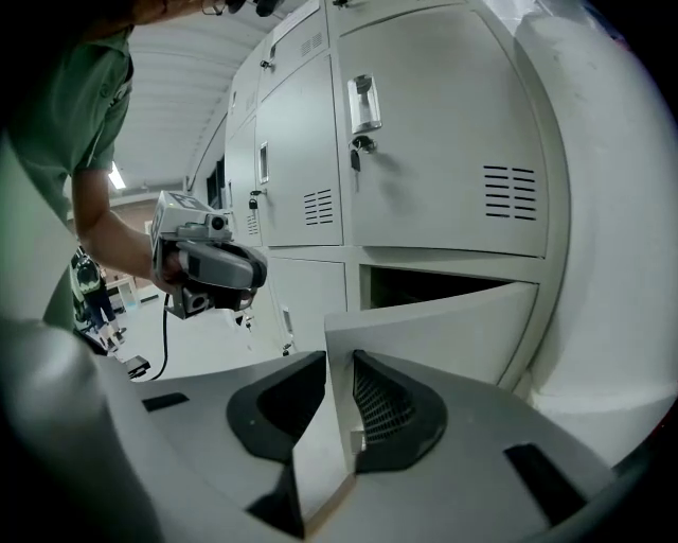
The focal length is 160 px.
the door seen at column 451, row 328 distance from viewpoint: 9cm
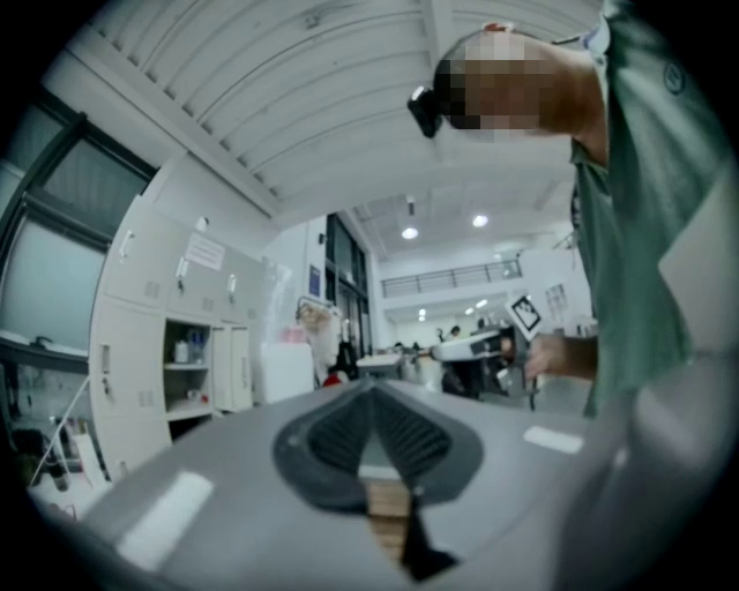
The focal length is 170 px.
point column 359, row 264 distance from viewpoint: 588cm
